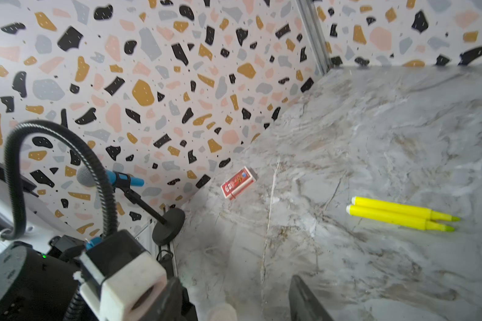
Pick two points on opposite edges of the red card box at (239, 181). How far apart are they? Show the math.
Physical size: about 9.5 cm
Opposite edges: (224, 195), (252, 171)
Apparent size = sqrt((252 - 224)^2 + (195 - 171)^2) = 37 px
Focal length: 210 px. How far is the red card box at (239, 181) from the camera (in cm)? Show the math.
Depth = focal length * physical size / apparent size = 210 * 9.5 / 37 = 53.9 cm
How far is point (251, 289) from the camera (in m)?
0.359
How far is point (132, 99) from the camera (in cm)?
58.3
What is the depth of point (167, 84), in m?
0.601
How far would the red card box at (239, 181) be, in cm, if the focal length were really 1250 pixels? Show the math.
Depth = focal length * physical size / apparent size = 1250 * 9.5 / 37 = 320.9 cm
